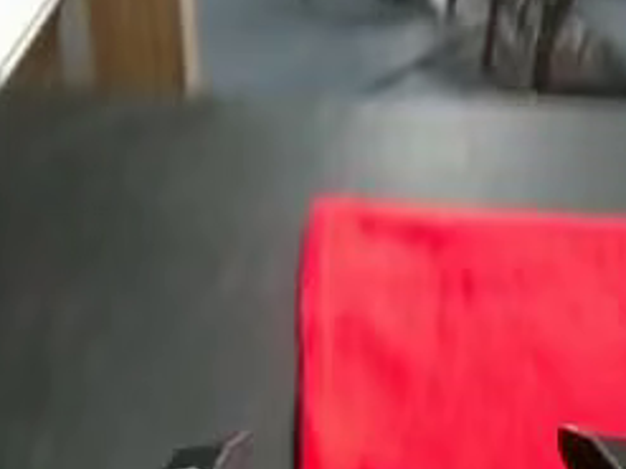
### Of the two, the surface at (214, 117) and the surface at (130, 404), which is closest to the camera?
the surface at (130, 404)

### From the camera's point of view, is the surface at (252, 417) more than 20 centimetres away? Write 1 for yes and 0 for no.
1

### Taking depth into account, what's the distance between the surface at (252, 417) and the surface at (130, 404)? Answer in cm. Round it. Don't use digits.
five centimetres

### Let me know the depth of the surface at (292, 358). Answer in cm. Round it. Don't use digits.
thirty-nine centimetres

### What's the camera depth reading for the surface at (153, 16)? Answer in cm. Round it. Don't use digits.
one hundred eleven centimetres

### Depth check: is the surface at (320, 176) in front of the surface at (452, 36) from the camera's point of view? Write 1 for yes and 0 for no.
1

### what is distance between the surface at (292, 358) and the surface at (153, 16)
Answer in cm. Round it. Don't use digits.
eighty-one centimetres

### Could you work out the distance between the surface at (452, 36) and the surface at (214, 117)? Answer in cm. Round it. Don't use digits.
two hundred fifty-four centimetres

